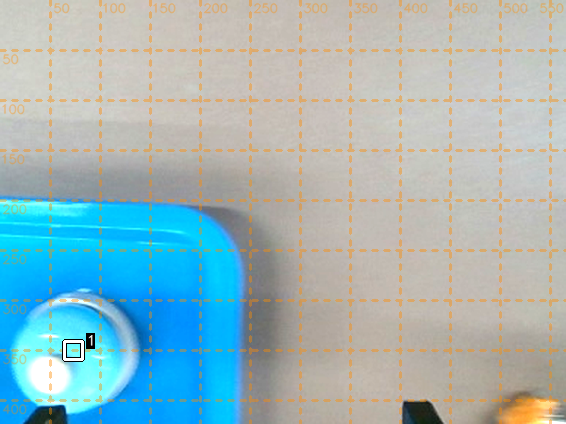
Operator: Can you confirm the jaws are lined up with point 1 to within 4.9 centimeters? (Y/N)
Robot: N
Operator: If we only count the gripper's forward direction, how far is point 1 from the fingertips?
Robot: That'd be 12.5 centimeters.
